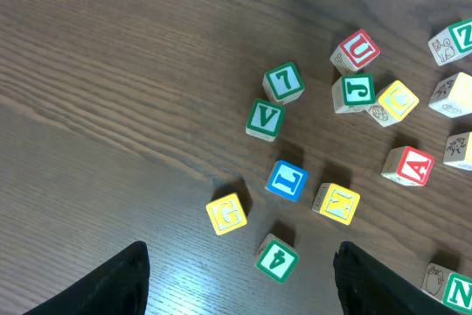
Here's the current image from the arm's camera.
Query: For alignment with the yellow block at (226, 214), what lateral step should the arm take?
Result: 1.1 centimeters to the left
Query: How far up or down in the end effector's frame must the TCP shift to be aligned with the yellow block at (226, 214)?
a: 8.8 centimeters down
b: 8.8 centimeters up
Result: a
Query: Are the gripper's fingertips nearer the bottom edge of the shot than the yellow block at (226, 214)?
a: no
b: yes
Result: b
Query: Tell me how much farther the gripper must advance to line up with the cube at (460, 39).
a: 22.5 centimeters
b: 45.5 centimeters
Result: a
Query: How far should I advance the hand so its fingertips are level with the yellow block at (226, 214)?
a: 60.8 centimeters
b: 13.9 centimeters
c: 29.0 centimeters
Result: b
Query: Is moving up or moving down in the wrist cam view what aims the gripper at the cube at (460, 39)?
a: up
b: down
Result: a
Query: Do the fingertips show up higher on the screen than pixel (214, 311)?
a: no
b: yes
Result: b
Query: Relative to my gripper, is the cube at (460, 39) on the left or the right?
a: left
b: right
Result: b
